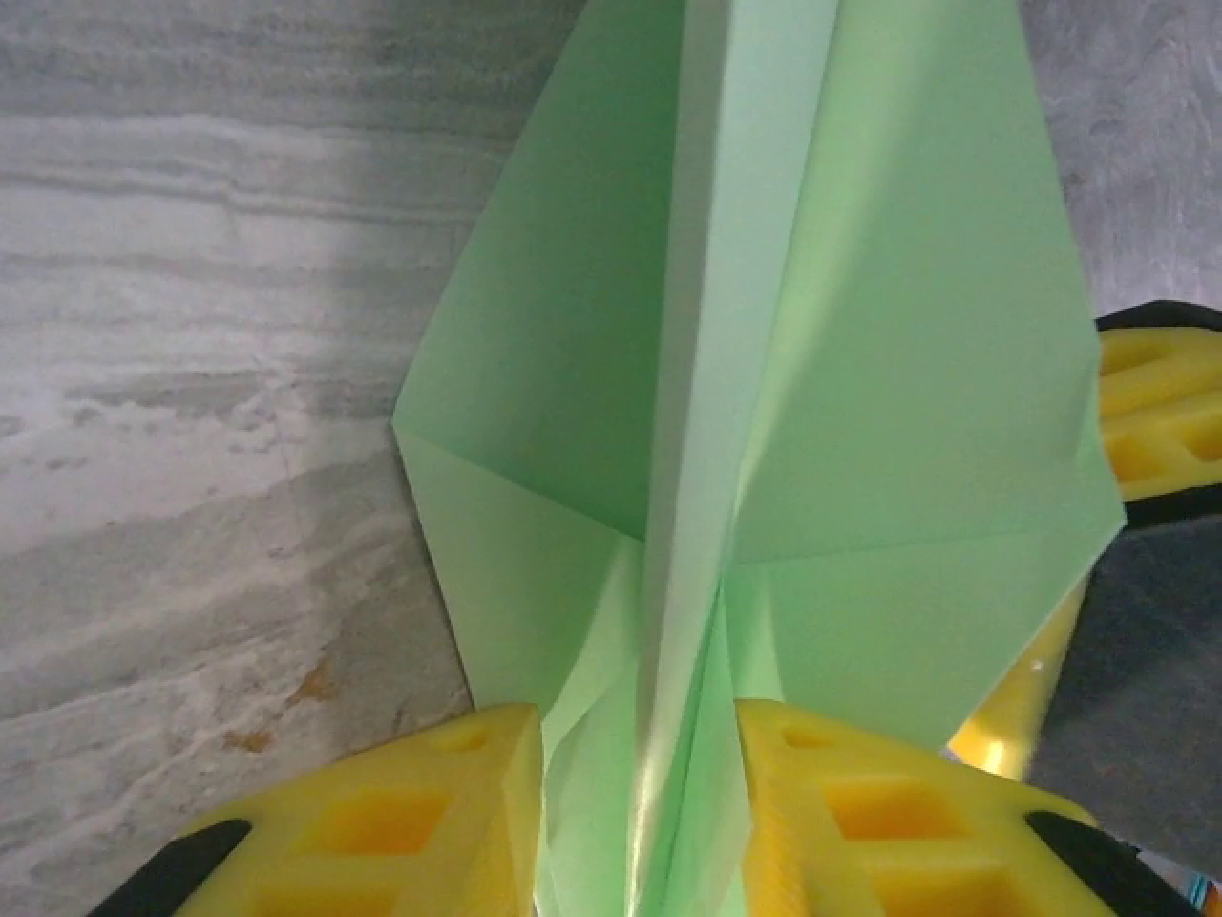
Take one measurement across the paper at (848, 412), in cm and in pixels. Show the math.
True size ≈ 7.2 cm
Edges: (421, 517), (1096, 352)
Size in pixels = √((1096 − 421)² + (517 − 352)²) = 695 px
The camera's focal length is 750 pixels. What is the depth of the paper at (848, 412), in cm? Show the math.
Depth = focal length × true size ÷ size in pixels = 750 × 7.2 ÷ 695 = 7.8 cm
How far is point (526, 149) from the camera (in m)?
0.08
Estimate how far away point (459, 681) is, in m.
0.09
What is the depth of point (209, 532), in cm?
6.7
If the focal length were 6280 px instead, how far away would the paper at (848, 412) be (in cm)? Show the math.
Depth = focal length × true size ÷ size in pixels = 6280 × 7.2 ÷ 695 = 65.1 cm
